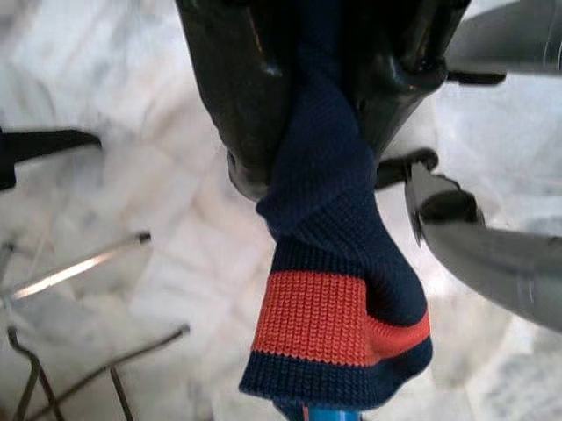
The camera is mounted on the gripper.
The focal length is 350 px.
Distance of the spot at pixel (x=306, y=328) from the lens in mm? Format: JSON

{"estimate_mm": 61}

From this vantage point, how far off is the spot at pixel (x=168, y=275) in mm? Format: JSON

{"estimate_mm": 958}

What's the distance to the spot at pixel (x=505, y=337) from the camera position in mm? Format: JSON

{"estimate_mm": 909}

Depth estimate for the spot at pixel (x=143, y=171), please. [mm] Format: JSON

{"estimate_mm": 889}

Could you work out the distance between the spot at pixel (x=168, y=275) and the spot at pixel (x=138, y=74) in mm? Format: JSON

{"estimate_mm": 518}

